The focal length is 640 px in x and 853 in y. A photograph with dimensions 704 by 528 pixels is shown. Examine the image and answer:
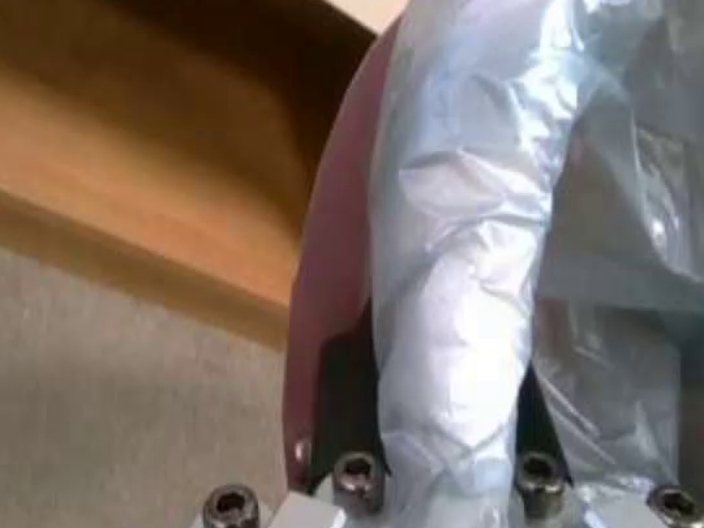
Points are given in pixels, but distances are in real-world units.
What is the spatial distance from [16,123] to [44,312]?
0.107 metres

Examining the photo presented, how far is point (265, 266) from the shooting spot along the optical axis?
54.7 centimetres

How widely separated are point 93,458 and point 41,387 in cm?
5.4

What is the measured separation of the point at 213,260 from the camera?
520 mm

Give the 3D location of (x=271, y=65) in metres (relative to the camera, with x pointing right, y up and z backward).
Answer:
(-0.083, 0.152, -0.663)

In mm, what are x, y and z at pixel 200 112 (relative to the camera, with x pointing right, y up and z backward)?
(-137, 102, -580)

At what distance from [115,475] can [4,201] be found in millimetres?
166

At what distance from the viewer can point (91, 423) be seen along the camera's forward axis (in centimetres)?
46.7

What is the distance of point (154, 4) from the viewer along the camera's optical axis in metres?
0.608

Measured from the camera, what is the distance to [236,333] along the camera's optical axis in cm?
56.9

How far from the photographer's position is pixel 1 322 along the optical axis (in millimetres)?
463

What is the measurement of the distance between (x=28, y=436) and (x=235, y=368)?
173 millimetres

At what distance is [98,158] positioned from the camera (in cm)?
49.7

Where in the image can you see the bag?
[455, 270]

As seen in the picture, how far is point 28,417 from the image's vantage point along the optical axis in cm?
44.4
